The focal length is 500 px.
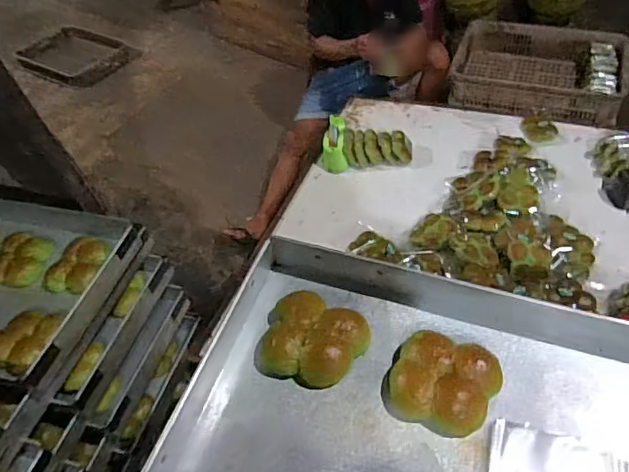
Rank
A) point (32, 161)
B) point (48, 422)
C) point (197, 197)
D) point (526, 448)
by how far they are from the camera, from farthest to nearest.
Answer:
point (197, 197)
point (32, 161)
point (48, 422)
point (526, 448)

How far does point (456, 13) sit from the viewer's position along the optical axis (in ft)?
8.424

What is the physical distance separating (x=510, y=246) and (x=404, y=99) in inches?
38.39

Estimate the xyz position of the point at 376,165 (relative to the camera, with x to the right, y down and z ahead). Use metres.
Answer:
(0.220, -0.247, 1.724)

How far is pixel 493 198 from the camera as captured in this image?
1413mm

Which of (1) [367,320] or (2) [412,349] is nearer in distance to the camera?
(2) [412,349]

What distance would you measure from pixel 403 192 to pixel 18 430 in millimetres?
1154

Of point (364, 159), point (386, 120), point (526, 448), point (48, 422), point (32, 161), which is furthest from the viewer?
point (386, 120)

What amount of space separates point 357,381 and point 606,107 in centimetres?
161.2

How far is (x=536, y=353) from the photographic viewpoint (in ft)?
2.000

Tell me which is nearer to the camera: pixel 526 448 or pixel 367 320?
pixel 526 448

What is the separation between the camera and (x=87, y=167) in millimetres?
2537

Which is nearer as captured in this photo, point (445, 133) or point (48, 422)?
point (48, 422)

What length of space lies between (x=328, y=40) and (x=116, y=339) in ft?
4.741

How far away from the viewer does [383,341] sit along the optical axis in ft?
2.091

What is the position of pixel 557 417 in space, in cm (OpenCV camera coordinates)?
(27.9, 20.8, 56.2)

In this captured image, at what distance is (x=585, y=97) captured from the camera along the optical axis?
5.662 feet

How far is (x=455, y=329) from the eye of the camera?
0.633 metres

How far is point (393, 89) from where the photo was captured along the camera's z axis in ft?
6.697

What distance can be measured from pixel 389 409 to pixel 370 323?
0.113 m

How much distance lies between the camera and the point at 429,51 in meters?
1.958

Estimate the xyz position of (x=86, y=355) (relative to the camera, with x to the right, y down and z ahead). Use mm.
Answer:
(-460, 242, 1098)

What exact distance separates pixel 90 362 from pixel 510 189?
1138 millimetres
